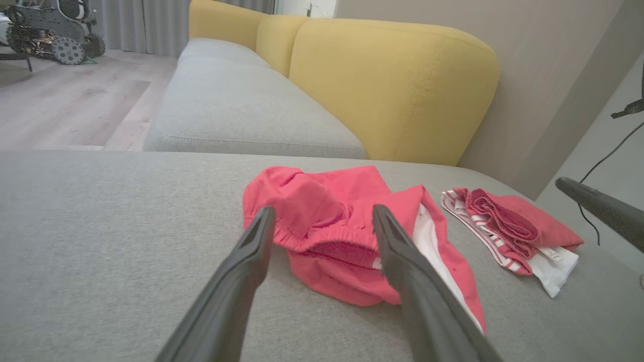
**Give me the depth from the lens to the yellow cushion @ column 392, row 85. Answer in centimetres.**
69.1cm.

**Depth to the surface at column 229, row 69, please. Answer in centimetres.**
106.3cm.

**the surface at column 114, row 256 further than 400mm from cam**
No.

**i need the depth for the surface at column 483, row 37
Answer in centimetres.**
76.4cm.

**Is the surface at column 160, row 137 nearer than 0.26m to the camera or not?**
No.

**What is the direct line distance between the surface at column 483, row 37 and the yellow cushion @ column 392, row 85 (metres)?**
0.380m.

